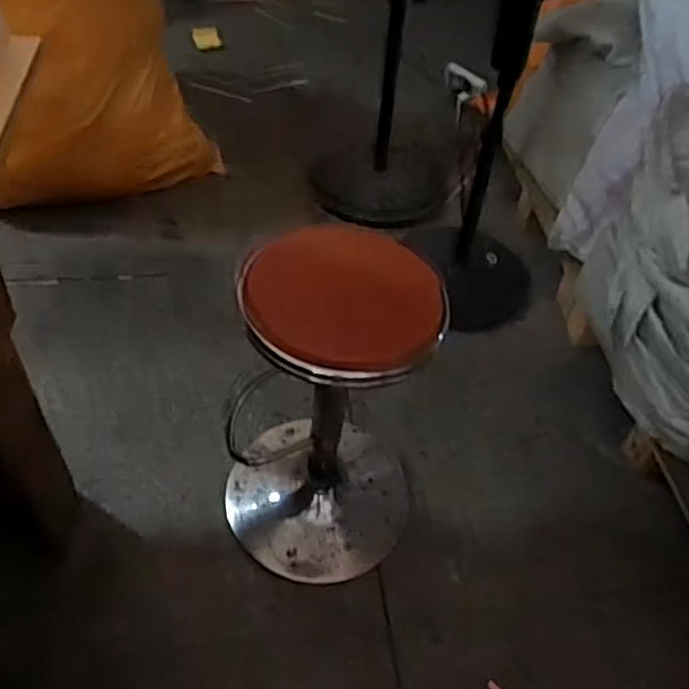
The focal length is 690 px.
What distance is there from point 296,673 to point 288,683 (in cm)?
2.0

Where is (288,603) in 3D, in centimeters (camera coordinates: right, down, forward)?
(-10.1, 47.0, 124.8)

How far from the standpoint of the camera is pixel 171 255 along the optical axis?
1672 mm

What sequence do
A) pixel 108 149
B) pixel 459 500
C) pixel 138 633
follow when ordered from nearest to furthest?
pixel 138 633
pixel 459 500
pixel 108 149

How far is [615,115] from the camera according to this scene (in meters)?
1.82

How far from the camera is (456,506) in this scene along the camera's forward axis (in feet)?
4.90

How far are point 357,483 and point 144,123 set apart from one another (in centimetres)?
116.2

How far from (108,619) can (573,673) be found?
81.4 cm

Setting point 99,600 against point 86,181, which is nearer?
point 99,600

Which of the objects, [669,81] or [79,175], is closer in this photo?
[669,81]

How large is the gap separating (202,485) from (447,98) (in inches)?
75.69

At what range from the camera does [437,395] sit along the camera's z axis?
5.419 ft

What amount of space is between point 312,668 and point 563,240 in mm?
1294

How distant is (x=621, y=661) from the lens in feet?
3.84

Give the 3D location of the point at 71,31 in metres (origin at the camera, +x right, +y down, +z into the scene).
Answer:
(-0.655, -0.753, 1.651)

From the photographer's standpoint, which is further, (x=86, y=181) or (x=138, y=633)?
(x=86, y=181)

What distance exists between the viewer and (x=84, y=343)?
1.50m

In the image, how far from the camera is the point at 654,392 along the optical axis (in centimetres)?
140.5

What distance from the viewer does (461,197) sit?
2262mm

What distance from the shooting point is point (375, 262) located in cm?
113.0

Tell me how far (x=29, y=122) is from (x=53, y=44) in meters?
0.20

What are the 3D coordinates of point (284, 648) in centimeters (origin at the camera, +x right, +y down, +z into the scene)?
(-10.6, 53.2, 120.2)

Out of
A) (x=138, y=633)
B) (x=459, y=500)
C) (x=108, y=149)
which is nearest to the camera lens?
(x=138, y=633)
